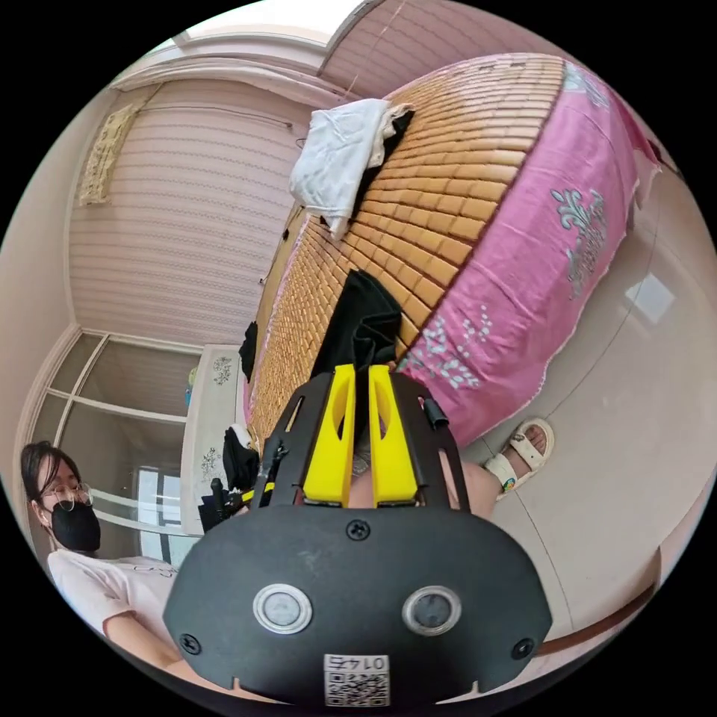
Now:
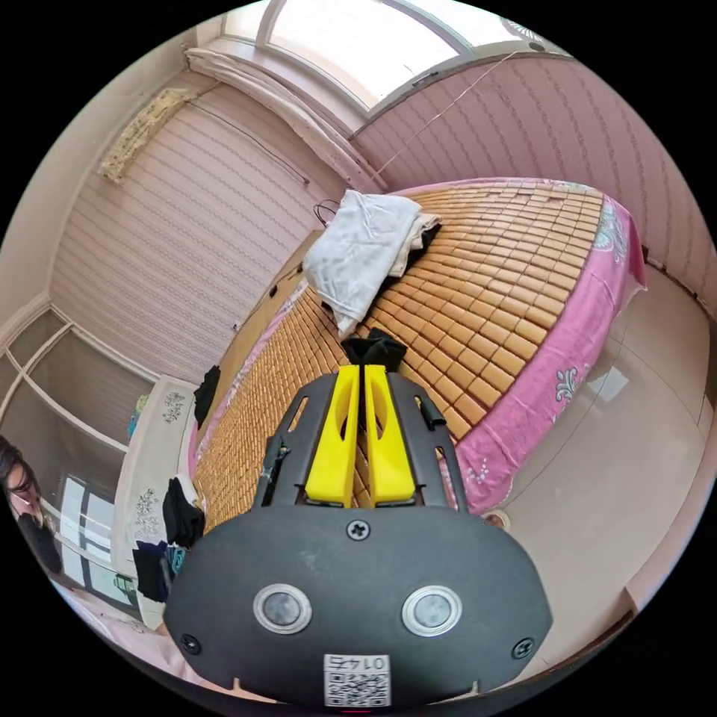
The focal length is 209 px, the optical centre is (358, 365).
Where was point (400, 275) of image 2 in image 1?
[380, 163]
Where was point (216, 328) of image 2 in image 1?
[244, 287]
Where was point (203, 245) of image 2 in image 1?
[207, 216]
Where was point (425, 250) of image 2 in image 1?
[400, 136]
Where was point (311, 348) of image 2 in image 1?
[318, 264]
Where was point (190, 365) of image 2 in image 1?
[229, 328]
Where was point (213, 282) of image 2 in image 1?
[229, 246]
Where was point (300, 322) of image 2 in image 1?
[308, 247]
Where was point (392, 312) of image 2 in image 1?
[376, 198]
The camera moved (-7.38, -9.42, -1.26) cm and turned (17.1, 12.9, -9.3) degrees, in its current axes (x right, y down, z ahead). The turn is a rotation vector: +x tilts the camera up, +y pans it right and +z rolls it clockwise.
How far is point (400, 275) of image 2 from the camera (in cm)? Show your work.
Match in image 1: (380, 163)
Lens distortion: too large to triangulate
Estimated depth ≈ 42.5 cm
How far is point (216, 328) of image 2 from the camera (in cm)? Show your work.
Match in image 1: (244, 287)
Lens distortion: too large to triangulate
Estimated depth ≈ 172.6 cm
